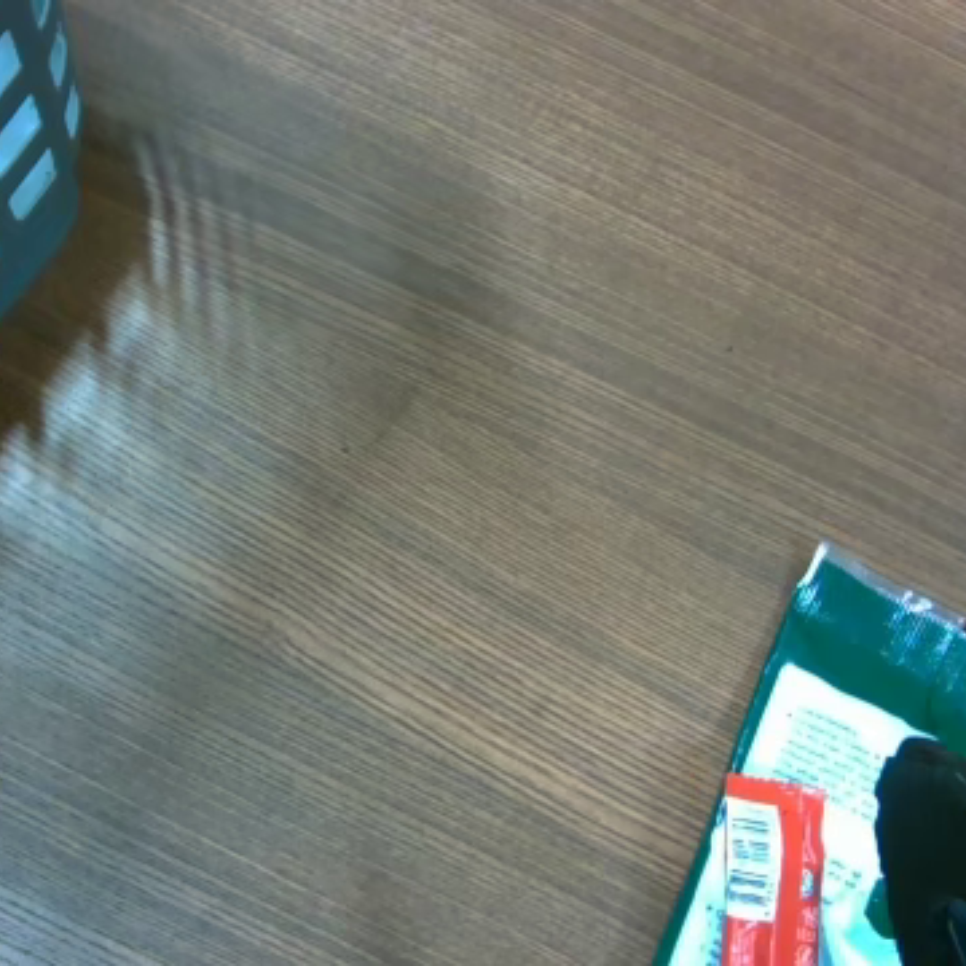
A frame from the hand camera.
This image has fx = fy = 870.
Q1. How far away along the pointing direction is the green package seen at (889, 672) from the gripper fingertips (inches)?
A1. 6.5

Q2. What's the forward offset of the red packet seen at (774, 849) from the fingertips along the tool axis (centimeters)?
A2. 12.5

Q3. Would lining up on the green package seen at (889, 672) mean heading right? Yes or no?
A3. yes

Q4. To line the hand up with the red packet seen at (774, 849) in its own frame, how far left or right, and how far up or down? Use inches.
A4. right by 4.2; down by 6.0

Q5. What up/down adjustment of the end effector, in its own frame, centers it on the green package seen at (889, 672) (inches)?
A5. down by 4.5

